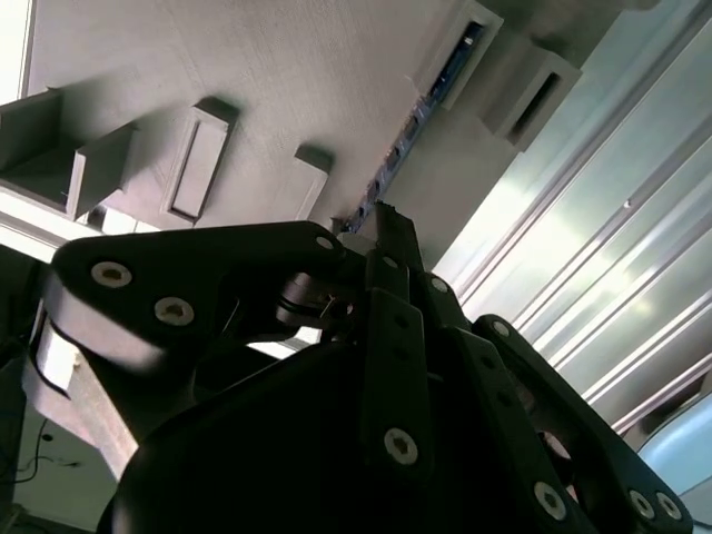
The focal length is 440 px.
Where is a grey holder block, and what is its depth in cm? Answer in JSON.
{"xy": [214, 119], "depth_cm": 18.7}
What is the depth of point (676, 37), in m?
0.18
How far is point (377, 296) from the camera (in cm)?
10.2
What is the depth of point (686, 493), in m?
0.28
